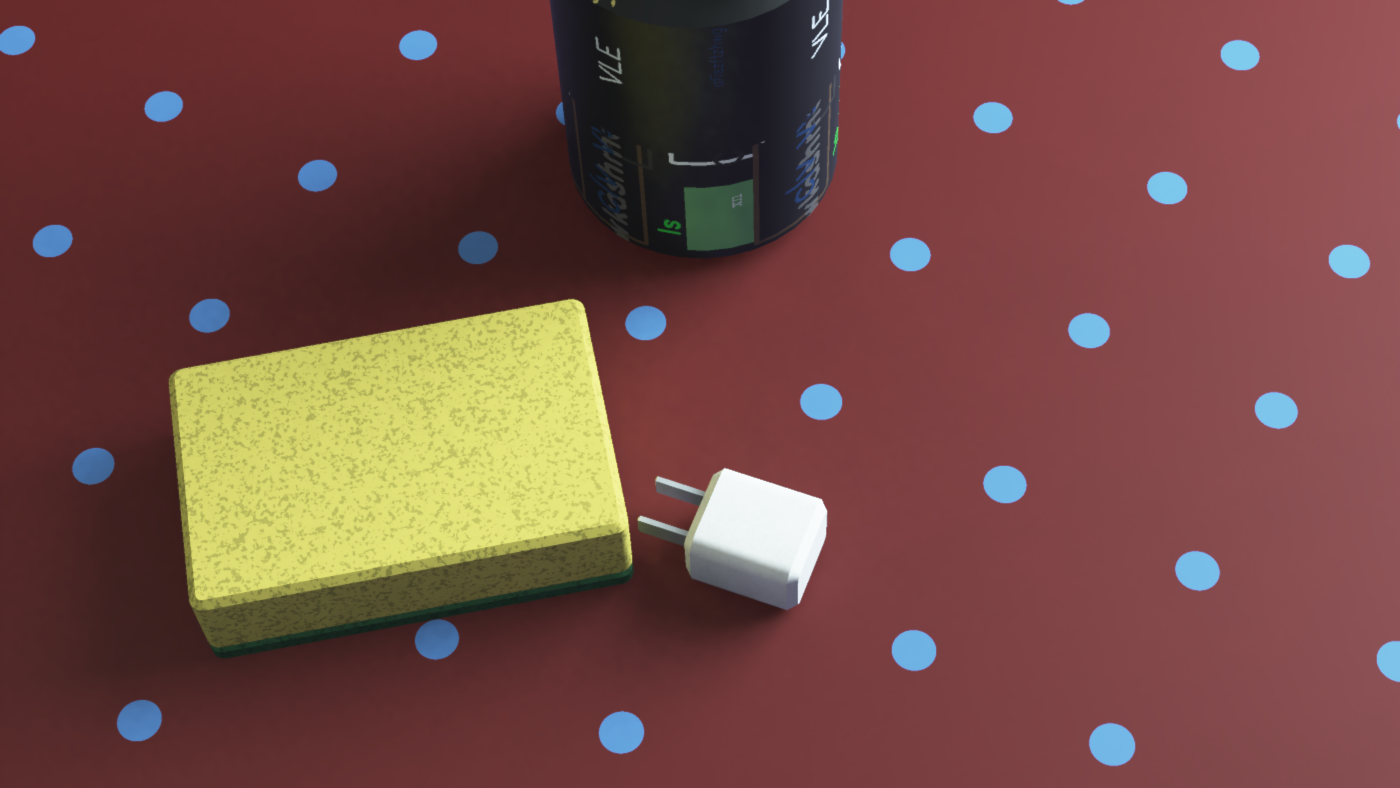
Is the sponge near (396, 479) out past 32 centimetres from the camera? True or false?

true

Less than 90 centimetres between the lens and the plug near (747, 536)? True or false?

true

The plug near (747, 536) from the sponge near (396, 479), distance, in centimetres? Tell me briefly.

Measured point to point, the plug near (747, 536) and the sponge near (396, 479) are 9.2 centimetres apart.

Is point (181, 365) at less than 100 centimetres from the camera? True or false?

true

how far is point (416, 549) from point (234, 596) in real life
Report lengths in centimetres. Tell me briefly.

Measured point to point, point (234, 596) and point (416, 549) are 4.7 centimetres apart.

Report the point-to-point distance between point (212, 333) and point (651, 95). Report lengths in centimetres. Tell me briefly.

The distance of point (212, 333) from point (651, 95) is about 15.3 centimetres.

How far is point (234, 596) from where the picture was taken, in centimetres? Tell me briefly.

The range from the camera to point (234, 596) is 60.0 centimetres.

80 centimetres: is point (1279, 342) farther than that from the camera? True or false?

false

